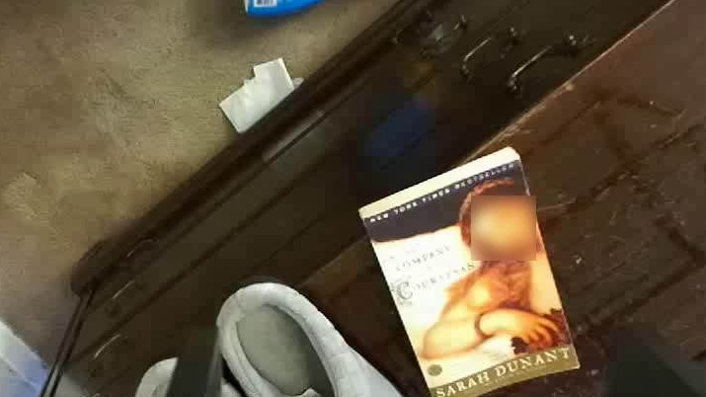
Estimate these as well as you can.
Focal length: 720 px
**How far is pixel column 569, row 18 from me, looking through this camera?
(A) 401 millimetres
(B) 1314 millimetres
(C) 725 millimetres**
C

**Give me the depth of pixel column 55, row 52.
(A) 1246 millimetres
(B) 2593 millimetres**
A

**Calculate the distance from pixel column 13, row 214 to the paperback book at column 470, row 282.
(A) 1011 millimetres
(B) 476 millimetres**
A

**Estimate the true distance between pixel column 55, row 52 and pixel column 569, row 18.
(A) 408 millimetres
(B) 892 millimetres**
B

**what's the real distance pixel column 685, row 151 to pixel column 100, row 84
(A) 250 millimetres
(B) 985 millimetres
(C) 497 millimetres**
B

